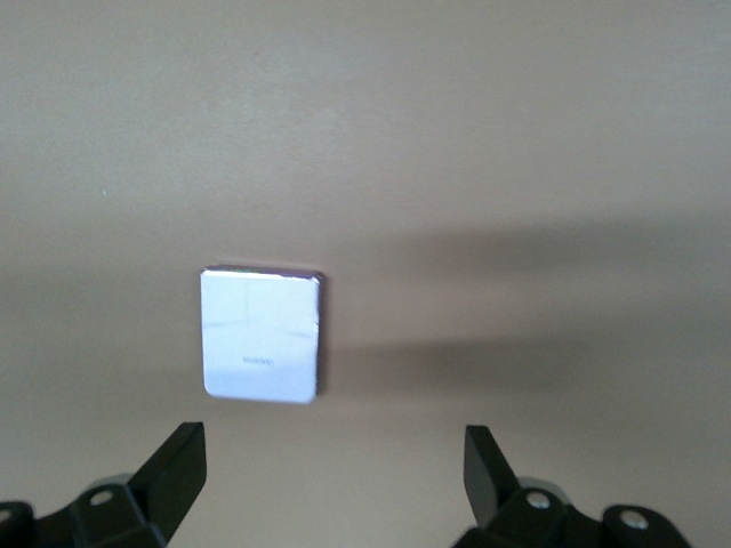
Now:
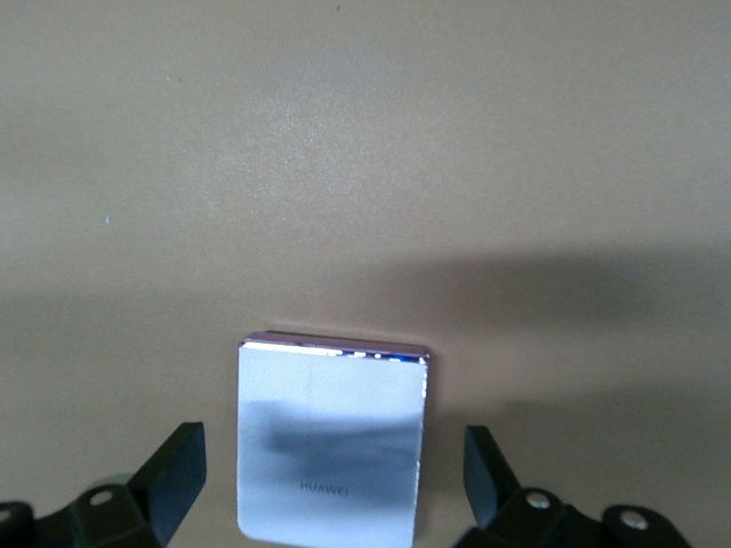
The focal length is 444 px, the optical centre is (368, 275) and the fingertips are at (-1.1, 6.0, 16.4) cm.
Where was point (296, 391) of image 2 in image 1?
[238, 301]
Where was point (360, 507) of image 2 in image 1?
[281, 372]
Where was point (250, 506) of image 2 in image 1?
[212, 374]
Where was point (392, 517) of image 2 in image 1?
[301, 377]
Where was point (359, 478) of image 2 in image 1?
[279, 354]
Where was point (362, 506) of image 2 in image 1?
[282, 371]
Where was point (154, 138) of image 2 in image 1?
[136, 135]
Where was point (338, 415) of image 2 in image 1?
[265, 314]
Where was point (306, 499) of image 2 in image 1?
[247, 368]
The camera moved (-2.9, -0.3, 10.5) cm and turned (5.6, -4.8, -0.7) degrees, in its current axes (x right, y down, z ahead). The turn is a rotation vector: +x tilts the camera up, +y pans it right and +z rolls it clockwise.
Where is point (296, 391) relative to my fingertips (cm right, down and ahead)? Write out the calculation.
Match in image 1: (238, 301)
Lens distortion: small
With the camera's turn undone = (238, 301) rotated by (-5.6, 4.8, 0.7) degrees = (276, 343)
Shift in y = 343 - 391 = -48 px
Pixels from centre = 343 - 275 = 68 px
Depth = (focal length * move down - pixels from centre * move ahead) / shift = (444 * (-0.3) - 68 * 10.5) / (-48) = (-133.2 - 714) / (-48) = -847.2 / (-48) = 17.7 cm
Right of the camera = (x - centre x) * depth / focal length = (296 - 368) * 17.7 / 444 = -2.9 cm
Down from the camera = (y - centre y) * depth / focal length = (391 - 275) * 17.7 / 444 = 4.6 cm
From the fingertips = (right, down, depth) - fingertips = (-2.9, 4.6, 17.7) - (-1.1, 6.0, 16.4) = (-1.8, -1.4, 1.3) cm
Between the fingers? maybe
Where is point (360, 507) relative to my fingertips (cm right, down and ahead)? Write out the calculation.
Match in image 1: (281, 372)
Lens distortion: small
With the camera's turn undone = (281, 372) rotated by (-5.6, 4.8, 0.7) degrees = (316, 416)
Shift in y = 416 - 507 = -91 px
Pixels from centre = 416 - 275 = 141 px
Depth = (focal length * move down - pixels from centre * move ahead) / shift = (444 * (-0.3) - 141 * 10.5) / (-91) = (-133.2 - 1480.5) / (-91) = -1613.7 / (-91) = 17.7 cm
Right of the camera = (x - centre x) * depth / focal length = (360 - 368) * 17.7 / 444 = -0.3 cm
Down from the camera = (y - centre y) * depth / focal length = (507 - 275) * 17.7 / 444 = 9.2 cm
From the fingertips = (right, down, depth) - fingertips = (-0.3, 9.2, 17.7) - (-1.1, 6.0, 16.4) = (0.8, 3.2, 1.3) cm
Between the fingers? no
